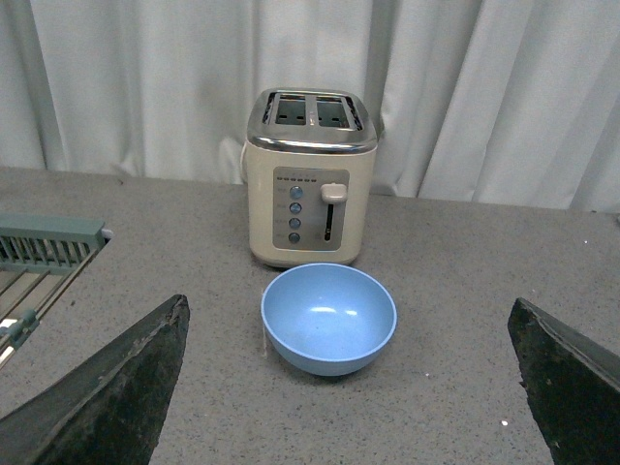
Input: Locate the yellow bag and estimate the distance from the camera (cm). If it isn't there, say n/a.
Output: n/a
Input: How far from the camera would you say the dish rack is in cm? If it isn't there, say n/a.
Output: About 59.3 cm.
